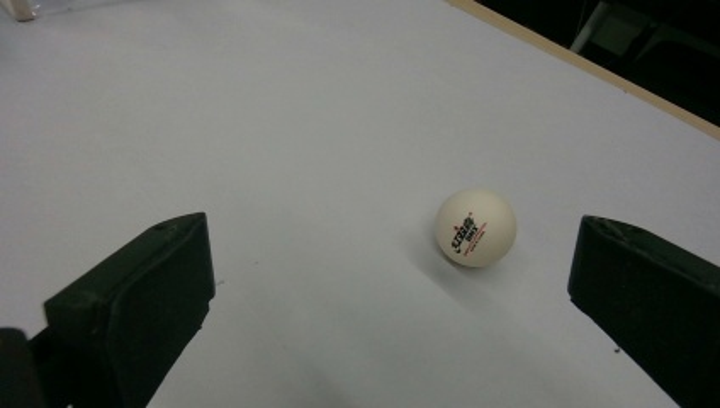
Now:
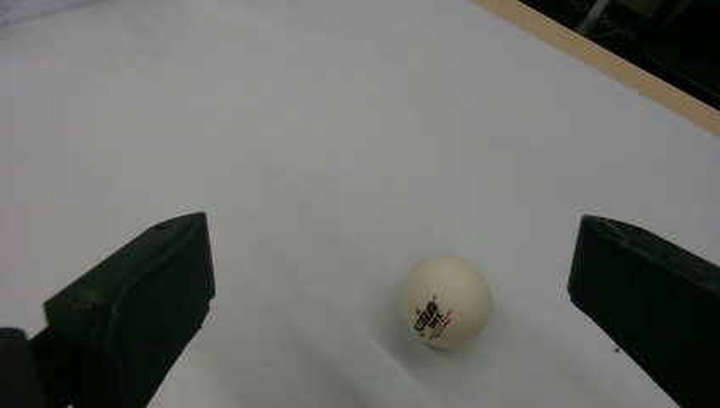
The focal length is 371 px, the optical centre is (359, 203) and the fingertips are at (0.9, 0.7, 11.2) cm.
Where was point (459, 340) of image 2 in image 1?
[488, 258]
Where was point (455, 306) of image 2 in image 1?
[488, 221]
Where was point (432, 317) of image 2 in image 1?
[468, 230]
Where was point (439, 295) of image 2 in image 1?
[475, 212]
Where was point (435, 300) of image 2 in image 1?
[471, 215]
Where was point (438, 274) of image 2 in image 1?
[473, 197]
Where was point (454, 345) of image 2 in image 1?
[483, 263]
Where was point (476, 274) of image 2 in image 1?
[505, 204]
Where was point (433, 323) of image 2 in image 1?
[470, 236]
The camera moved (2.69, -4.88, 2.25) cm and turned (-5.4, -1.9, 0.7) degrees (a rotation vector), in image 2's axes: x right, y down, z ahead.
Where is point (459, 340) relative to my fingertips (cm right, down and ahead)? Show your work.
Match in image 1: (488, 258)
Lens distortion: small
Without the rotation = (488, 258) rotated by (5.4, 1.9, -0.7) degrees = (501, 221)
Disparity in y = 221 - 340 = -119 px
Pixels from centre = 221 - 203 = 18 px
Depth = (focal length * move down - pixels from centre * move ahead) / disparity = (371 * (-4.88) - 18 * 2.25) / (-119) = (-1810.48 - 40.5) / (-119) = -1850.98 / (-119) = 15.6 cm
Right of the camera = (x - centre x) * depth / focal length = (459 - 359) * 15.6 / 371 = 4.2 cm
Down from the camera = (y - centre y) * depth / focal length = (340 - 203) * 15.6 / 371 = 5.8 cm
Offset = (right, down, depth) - fingertips = (4.2, 5.8, 15.6) - (0.9, 0.7, 11.2) = (3.3, 5.1, 4.4) cm
Would the fingertips close on that exact spot? no
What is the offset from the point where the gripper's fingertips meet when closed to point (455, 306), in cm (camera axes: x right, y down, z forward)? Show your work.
Match in image 1: (488, 221)
Lens distortion: small
Without the rotation = (488, 221) rotated by (5.4, 1.9, -0.7) degrees = (502, 184)
Disparity in y = 184 - 306 = -122 px
Pixels from centre = 184 - 203 = -19 px
Depth = (focal length * move down - pixels from centre * move ahead) / disparity = (371 * (-4.88) - (-19) * 2.25) / (-122) = (-1810.48 - (-42.75)) / (-122) = -1767.73 / (-122) = 14.5 cm
Right of the camera = (x - centre x) * depth / focal length = (455 - 359) * 14.5 / 371 = 3.8 cm
Down from the camera = (y - centre y) * depth / focal length = (306 - 203) * 14.5 / 371 = 4.0 cm
Offset = (right, down, depth) - fingertips = (3.8, 4.0, 14.5) - (0.9, 0.7, 11.2) = (2.9, 3.3, 3.3) cm
Would the fingertips close on that exact spot? no
